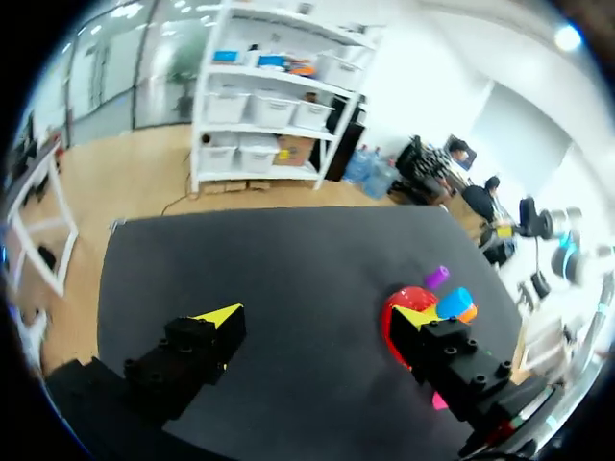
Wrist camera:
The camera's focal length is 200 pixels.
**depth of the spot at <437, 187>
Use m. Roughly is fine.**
It's 1.95 m away.

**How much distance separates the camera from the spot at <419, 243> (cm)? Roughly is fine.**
It's 53 cm away.

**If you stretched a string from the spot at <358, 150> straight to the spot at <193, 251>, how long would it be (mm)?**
approx 2114 mm

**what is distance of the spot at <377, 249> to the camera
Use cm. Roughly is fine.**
Depth: 45 cm.

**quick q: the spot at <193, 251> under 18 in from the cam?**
yes

